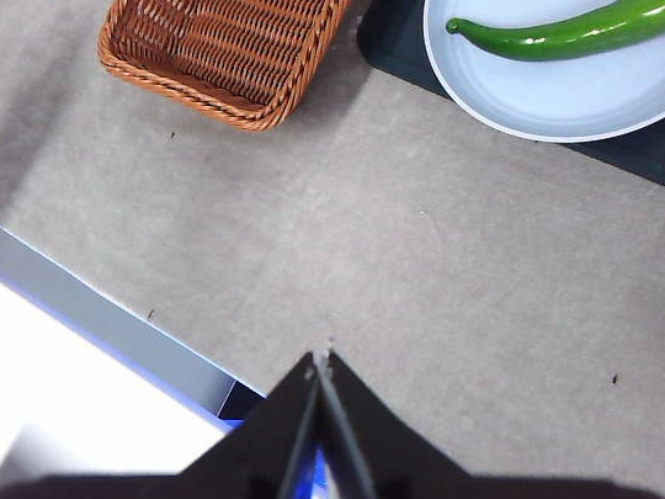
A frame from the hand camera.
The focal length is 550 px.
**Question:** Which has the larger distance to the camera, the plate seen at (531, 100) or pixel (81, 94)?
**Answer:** pixel (81, 94)

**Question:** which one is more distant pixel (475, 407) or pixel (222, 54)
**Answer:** pixel (222, 54)

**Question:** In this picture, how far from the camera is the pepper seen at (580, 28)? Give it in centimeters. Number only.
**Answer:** 36.2

